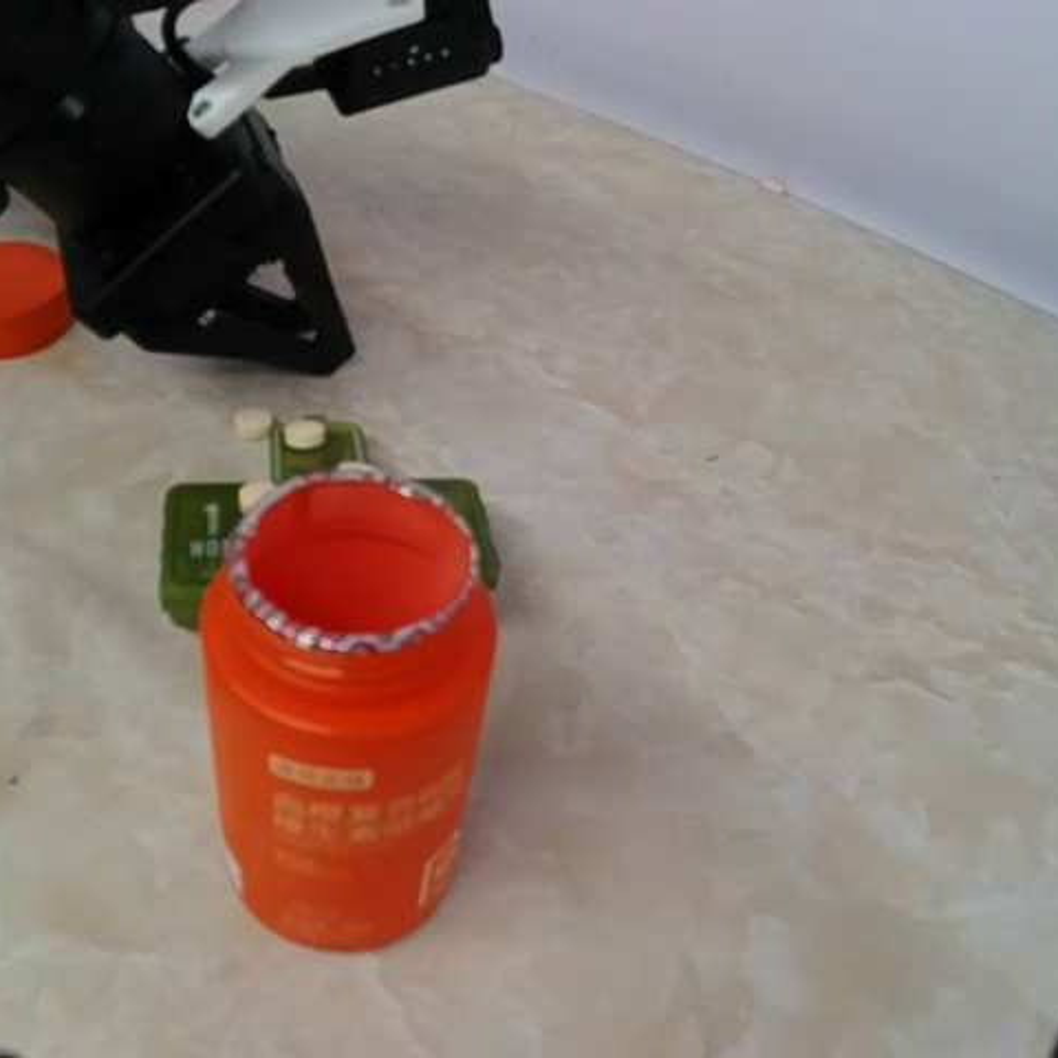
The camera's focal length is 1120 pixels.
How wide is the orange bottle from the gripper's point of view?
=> 0.049 m.
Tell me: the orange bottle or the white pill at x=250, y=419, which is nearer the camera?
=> The orange bottle.
